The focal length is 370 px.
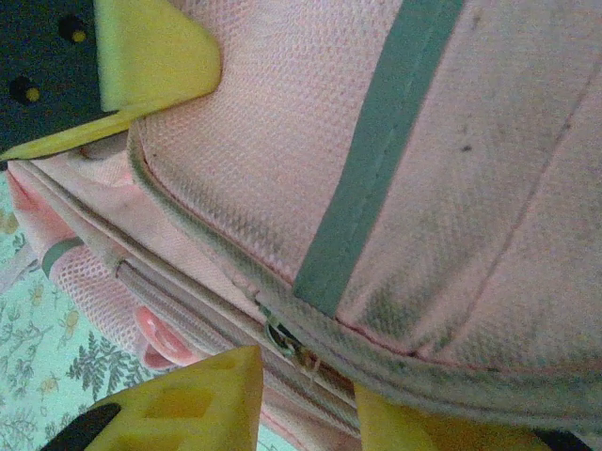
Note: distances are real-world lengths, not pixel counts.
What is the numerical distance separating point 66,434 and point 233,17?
0.099 meters

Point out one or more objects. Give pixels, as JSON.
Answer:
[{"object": "grey-green strap", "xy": [376, 141]}, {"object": "zip slider", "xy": [285, 340]}]

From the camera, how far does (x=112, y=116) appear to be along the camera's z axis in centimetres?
8.8

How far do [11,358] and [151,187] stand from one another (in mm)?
286

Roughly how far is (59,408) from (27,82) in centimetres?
23.9

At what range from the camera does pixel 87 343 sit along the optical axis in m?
0.243

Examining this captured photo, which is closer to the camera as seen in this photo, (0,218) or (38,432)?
(38,432)

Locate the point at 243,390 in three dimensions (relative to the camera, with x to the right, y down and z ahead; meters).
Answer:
(-0.012, 0.032, 0.070)

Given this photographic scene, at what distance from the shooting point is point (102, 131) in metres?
0.098

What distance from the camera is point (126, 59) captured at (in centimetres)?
8.6

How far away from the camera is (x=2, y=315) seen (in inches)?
12.06

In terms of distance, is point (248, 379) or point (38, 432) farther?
point (38, 432)

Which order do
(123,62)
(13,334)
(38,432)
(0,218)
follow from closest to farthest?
(123,62), (38,432), (13,334), (0,218)

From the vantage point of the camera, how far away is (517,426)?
2.21 inches

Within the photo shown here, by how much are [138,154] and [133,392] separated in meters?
0.060

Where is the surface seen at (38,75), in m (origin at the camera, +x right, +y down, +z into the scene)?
(-0.059, -0.033, 0.081)

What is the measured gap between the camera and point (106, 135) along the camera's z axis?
0.111 m

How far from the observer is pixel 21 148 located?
0.274ft
